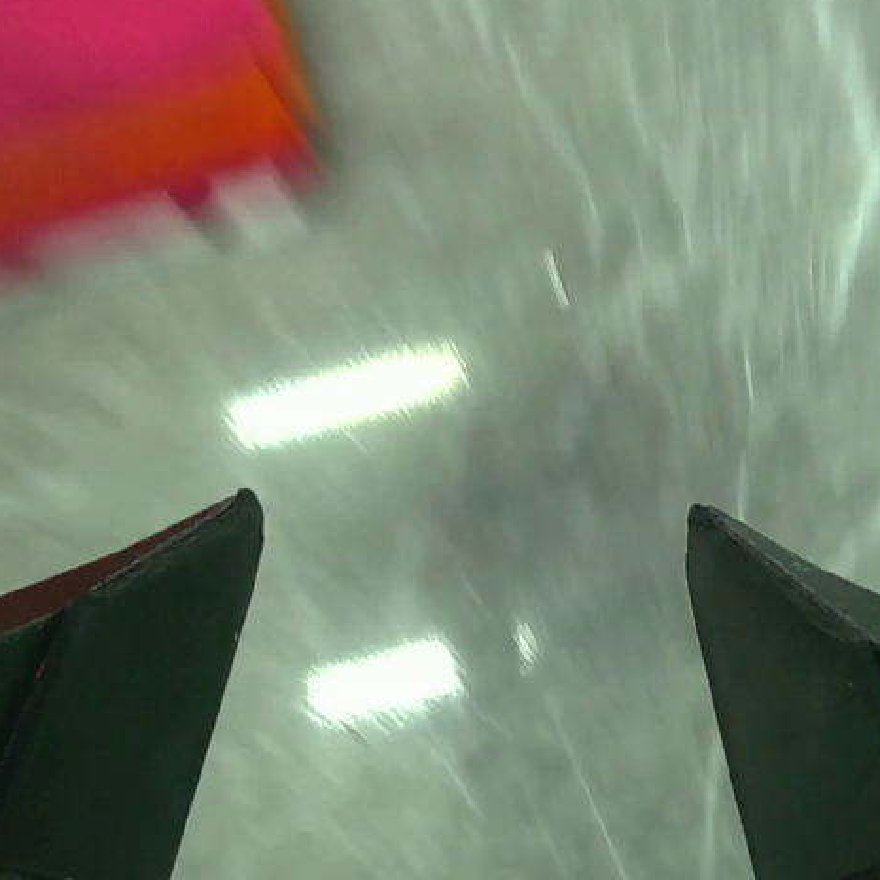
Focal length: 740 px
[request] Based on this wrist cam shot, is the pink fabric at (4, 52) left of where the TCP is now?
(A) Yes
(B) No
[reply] (A) Yes
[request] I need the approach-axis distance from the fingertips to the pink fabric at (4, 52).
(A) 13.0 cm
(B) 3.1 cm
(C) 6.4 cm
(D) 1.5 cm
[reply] (A) 13.0 cm
